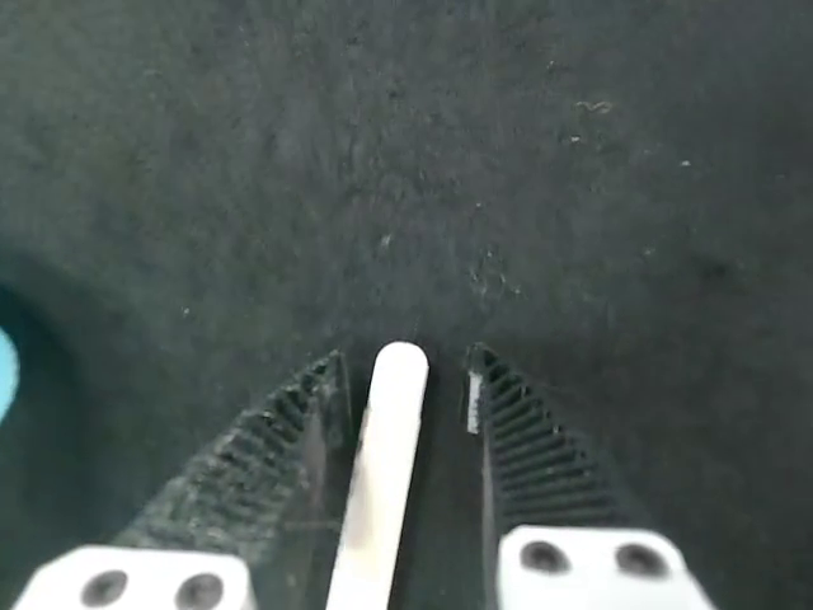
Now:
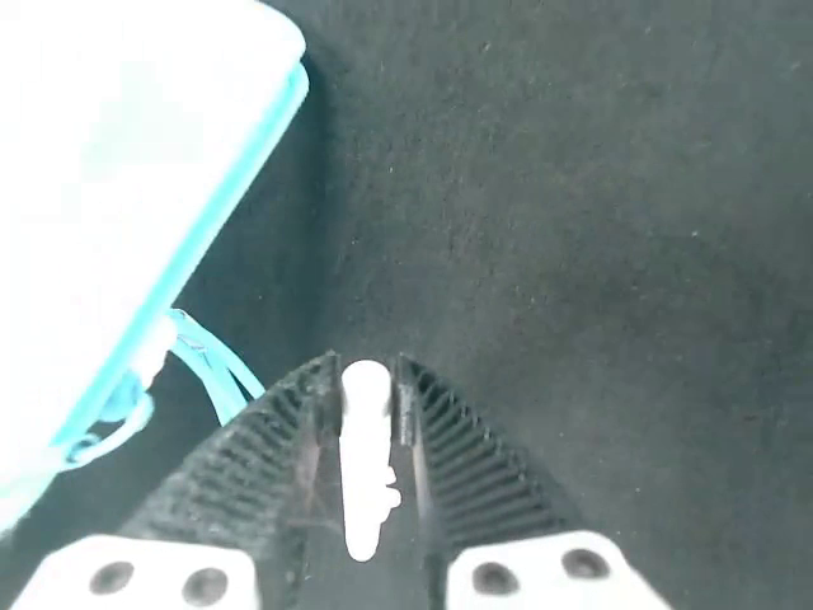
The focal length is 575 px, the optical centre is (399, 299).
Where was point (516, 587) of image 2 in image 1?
on the gripper
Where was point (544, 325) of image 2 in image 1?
out of view
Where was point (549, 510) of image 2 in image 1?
on the gripper
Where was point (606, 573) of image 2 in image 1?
on the gripper
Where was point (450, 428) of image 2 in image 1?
on the gripper
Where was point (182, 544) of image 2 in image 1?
on the gripper
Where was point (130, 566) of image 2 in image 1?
on the gripper
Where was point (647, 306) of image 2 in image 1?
out of view
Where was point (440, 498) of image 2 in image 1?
on the gripper
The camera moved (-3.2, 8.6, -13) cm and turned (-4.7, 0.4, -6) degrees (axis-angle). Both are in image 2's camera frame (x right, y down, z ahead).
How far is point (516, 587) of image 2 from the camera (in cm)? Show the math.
Match in image 1: it moves with the camera, so can't triangulate
Estimated depth ~ 7.3 cm
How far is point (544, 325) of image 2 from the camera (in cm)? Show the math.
Match in image 1: out of view, so can't triangulate
Estimated depth ~ 26.4 cm
